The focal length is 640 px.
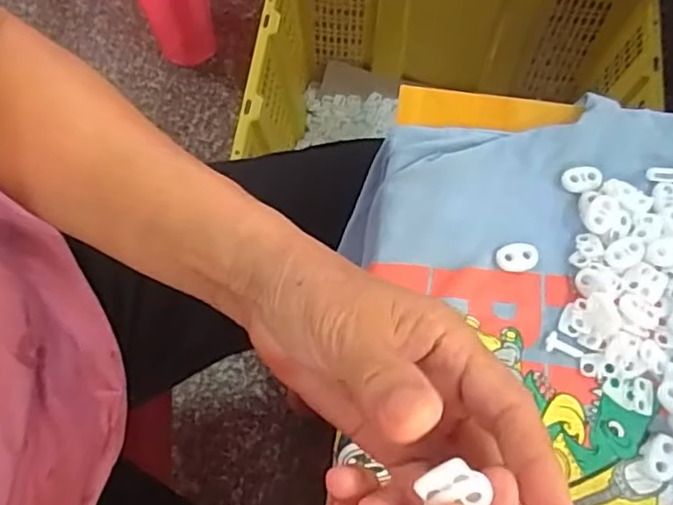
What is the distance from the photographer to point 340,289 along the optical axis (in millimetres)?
256

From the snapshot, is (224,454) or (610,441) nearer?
(610,441)

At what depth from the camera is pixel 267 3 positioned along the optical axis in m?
0.781

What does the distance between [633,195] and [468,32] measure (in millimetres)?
555

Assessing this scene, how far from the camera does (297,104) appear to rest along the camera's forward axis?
893 mm

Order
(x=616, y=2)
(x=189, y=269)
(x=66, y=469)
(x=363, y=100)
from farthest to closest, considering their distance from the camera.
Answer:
(x=363, y=100)
(x=616, y=2)
(x=66, y=469)
(x=189, y=269)

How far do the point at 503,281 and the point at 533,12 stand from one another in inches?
23.10

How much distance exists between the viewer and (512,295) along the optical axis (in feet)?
1.151

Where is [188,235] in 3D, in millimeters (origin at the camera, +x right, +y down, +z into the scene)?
(-69, -8, 299)

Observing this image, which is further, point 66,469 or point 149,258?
point 66,469

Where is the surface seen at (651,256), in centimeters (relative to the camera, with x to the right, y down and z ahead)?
(16.9, 0.2, 34.4)

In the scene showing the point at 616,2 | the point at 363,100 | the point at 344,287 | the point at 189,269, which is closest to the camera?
the point at 344,287

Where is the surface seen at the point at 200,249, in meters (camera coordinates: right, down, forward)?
(-0.063, -0.001, 0.296)

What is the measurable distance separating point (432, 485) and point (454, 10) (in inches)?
29.00

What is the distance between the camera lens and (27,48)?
32.3cm

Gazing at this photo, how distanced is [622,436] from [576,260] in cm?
9.4

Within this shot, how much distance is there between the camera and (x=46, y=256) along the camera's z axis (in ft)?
1.394

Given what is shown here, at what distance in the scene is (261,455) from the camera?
838 millimetres

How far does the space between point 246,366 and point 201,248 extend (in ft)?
1.965

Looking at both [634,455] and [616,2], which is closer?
[634,455]

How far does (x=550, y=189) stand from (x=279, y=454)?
1.940ft

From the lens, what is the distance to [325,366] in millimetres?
242

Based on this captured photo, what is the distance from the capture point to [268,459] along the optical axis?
83.7 centimetres
